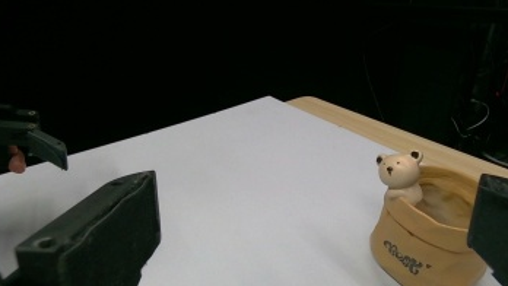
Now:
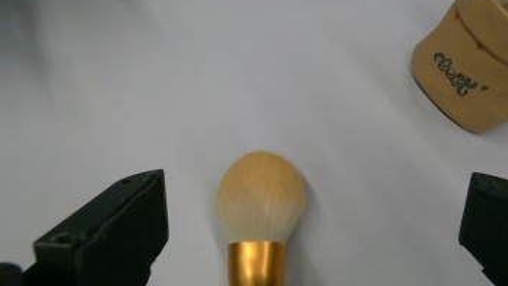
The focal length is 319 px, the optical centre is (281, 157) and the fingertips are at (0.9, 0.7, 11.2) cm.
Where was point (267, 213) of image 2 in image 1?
out of view
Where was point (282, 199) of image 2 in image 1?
out of view
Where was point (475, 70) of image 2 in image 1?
[415, 253]
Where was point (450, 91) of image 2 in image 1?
[405, 271]
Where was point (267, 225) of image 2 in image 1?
out of view
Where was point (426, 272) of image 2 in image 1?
out of view
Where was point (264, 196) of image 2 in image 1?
out of view
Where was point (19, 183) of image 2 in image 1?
out of view
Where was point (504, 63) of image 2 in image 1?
[432, 245]
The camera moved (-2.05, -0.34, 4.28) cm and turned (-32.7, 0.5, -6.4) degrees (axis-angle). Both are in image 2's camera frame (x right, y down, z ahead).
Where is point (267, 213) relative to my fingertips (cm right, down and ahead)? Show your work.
Same point in image 1: out of view, so can't triangulate
Estimated depth ~ 15.5 cm
Right of the camera = (x - centre x) * depth / focal length = (267 - 281) * 15.5 / 319 = -0.7 cm
Down from the camera = (y - centre y) * depth / focal length = (213 - 157) * 15.5 / 319 = 2.7 cm
From the fingertips = (right, down, depth) - fingertips = (-0.7, 2.7, 15.5) - (0.9, 0.7, 11.2) = (-1.6, 2.0, 4.3) cm
If I closed now, would that point be between the fingertips? no
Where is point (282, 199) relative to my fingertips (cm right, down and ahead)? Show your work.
Same point in image 1: out of view, so can't triangulate
Estimated depth ~ 15.9 cm
Right of the camera = (x - centre x) * depth / focal length = (282 - 281) * 15.9 / 319 = 0.0 cm
Down from the camera = (y - centre y) * depth / focal length = (199 - 157) * 15.9 / 319 = 2.1 cm
From the fingertips = (right, down, depth) - fingertips = (0.0, 2.1, 15.9) - (0.9, 0.7, 11.2) = (-0.9, 1.4, 4.7) cm
If I closed now, would that point be between the fingertips? no
